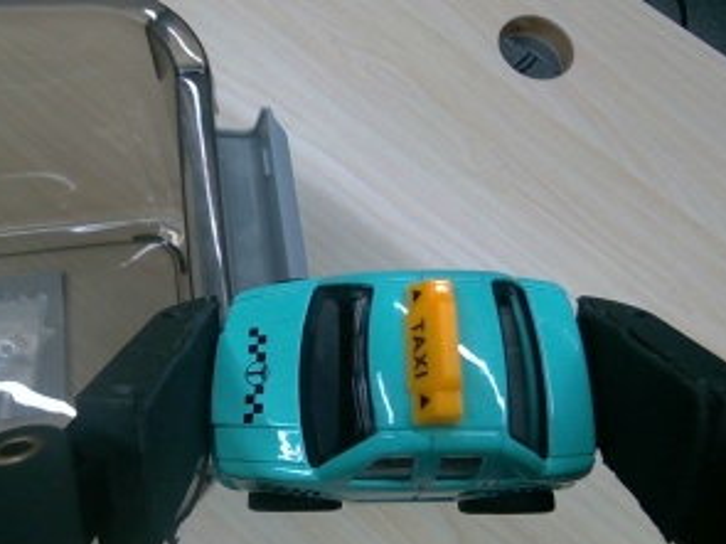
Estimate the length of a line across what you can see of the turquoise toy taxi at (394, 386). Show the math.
True size ~ 5.4 cm
Edges: (212, 386), (589, 386)
Size in the image = 589 - 212 = 377 px
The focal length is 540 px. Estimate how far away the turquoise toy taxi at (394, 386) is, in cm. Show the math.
Depth = focal length * true size / size in the image = 540 * 5.4 / 377 = 7.7 cm
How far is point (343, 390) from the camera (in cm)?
7.3
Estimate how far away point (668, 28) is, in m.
0.356
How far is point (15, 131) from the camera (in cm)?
28.8
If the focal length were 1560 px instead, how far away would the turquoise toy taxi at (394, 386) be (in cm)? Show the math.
Depth = focal length * true size / size in the image = 1560 * 5.4 / 377 = 22.3 cm
